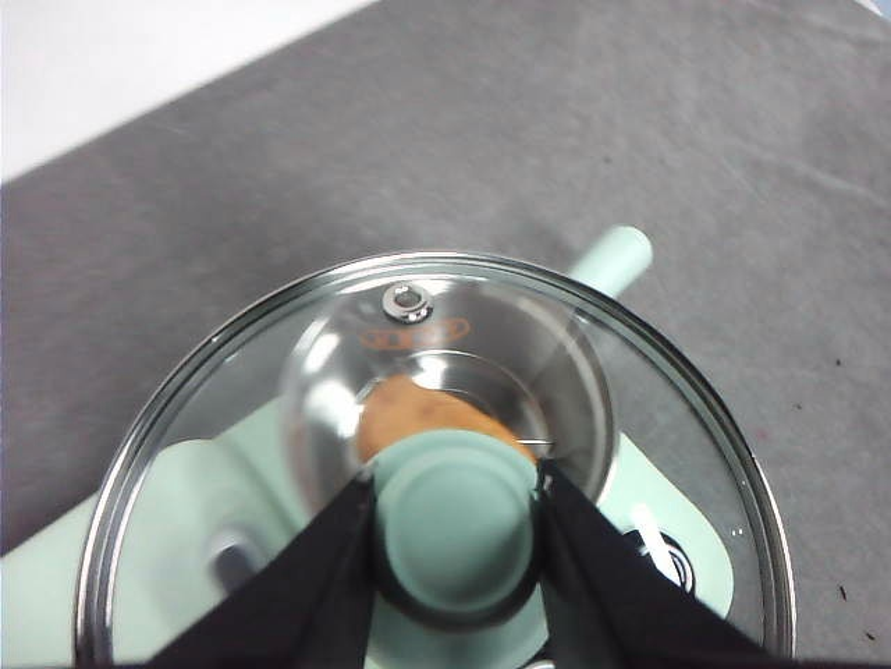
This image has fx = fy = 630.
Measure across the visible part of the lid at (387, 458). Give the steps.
Real size ≈ 15.1 cm
Opposite edges: (118, 455), (755, 463)
Size in the image = sqrt((755 - 118)^2 + (463 - 455)^2) = 637 px
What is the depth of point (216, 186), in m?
0.515
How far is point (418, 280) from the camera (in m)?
0.174
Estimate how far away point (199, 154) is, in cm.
52.9
